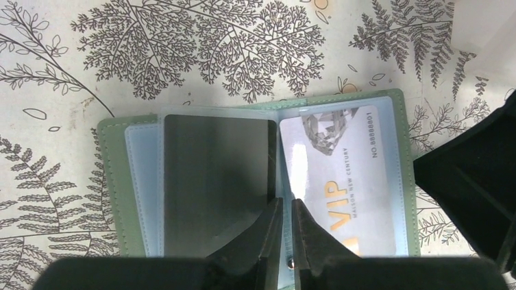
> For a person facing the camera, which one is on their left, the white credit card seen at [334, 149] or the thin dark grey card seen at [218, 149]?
the white credit card
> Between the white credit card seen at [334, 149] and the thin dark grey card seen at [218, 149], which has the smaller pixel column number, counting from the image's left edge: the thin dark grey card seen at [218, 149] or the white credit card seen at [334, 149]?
the thin dark grey card
